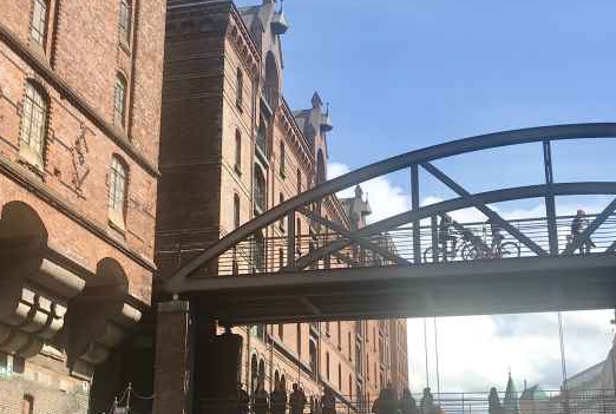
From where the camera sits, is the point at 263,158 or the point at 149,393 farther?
the point at 263,158

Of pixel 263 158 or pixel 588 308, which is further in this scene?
pixel 263 158

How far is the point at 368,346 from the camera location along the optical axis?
56439 millimetres

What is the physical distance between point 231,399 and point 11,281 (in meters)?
6.41

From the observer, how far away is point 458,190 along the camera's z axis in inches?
901

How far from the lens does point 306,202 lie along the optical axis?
2317 centimetres

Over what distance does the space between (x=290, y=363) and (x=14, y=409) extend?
16.9 m

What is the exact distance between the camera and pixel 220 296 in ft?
76.7

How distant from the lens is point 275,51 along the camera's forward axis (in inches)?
1501

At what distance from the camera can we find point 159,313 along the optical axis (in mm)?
22997

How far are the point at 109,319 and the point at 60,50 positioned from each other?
6.56 m

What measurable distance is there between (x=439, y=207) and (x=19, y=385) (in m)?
10.6

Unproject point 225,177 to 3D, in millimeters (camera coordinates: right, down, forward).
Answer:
(-2567, -916, 29462)

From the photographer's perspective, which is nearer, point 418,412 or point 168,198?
point 418,412

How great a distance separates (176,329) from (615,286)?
1073cm

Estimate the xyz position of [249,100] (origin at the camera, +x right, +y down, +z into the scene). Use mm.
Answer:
(-2065, -3739, 33349)

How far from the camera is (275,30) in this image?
37.9 m

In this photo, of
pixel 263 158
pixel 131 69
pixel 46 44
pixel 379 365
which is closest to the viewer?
pixel 46 44

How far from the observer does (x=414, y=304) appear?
2446cm

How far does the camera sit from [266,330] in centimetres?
3192

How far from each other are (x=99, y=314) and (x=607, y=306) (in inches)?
506

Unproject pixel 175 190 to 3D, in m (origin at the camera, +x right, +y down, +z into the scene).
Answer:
(-4.13, -0.51, 29.26)

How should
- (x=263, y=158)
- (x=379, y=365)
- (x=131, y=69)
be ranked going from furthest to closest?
(x=379, y=365) → (x=263, y=158) → (x=131, y=69)
